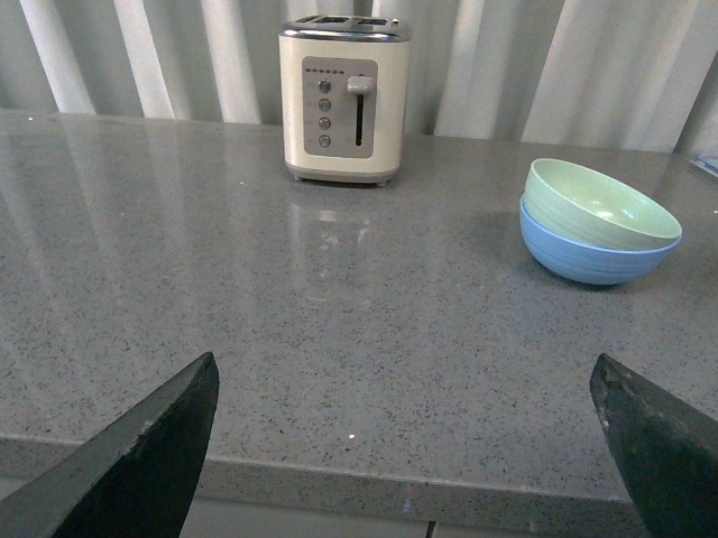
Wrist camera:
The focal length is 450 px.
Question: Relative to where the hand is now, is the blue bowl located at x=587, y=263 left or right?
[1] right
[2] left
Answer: 1

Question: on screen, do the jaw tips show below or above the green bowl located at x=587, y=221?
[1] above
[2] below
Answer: 2

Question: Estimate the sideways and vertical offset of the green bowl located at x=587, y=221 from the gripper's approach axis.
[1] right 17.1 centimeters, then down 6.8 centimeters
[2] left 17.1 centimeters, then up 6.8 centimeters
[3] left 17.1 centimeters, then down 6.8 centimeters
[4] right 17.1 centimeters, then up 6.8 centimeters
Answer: 1

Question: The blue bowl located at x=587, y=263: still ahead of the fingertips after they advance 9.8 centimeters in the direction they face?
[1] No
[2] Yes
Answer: 2

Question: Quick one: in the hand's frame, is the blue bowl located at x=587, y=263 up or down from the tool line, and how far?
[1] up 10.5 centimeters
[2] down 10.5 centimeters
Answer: 2

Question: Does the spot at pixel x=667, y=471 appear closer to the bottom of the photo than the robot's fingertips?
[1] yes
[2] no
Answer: 1

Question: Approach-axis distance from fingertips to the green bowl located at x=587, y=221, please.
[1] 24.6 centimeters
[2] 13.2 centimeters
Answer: 1

